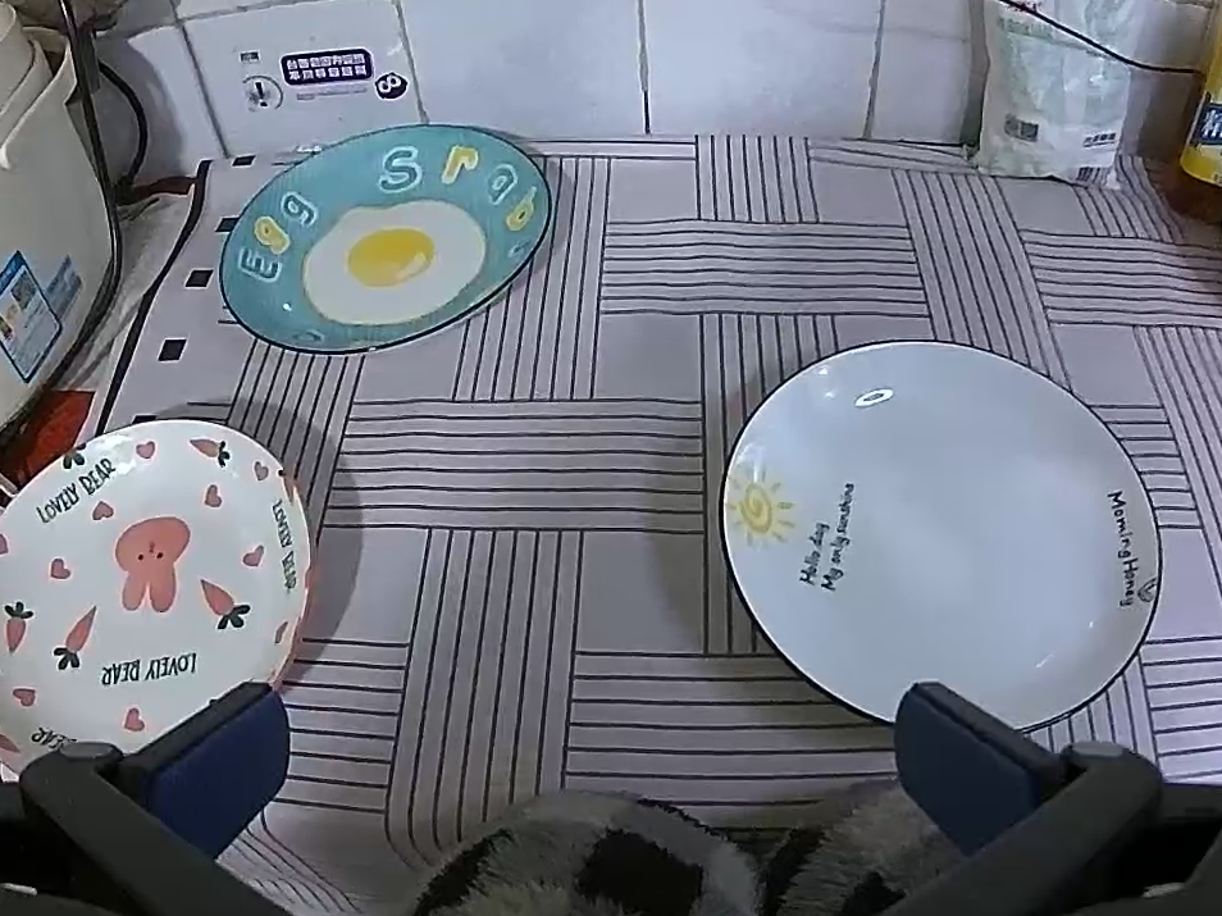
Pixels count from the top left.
To place the blue plate located at (388, 235) at the pink bear plate located at (138, 582), the robot would have to move it horizontally to the left in the image.
For the pink bear plate located at (138, 582) versus the blue plate located at (388, 235) in the camera frame, the vertical direction is down.
